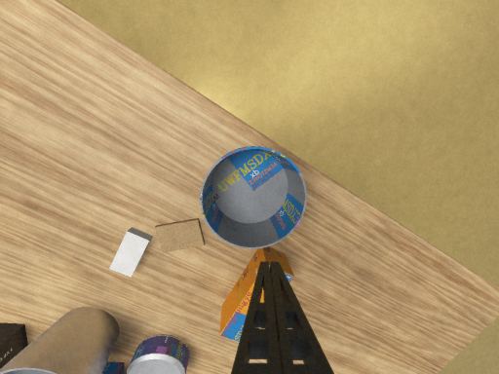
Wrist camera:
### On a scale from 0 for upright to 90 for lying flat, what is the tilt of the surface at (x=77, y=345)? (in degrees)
7

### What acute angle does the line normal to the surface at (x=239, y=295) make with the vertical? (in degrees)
89

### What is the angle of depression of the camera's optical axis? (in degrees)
75

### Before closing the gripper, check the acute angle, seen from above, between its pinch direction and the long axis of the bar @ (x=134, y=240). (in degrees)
60

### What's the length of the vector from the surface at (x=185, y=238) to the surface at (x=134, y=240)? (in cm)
6.5

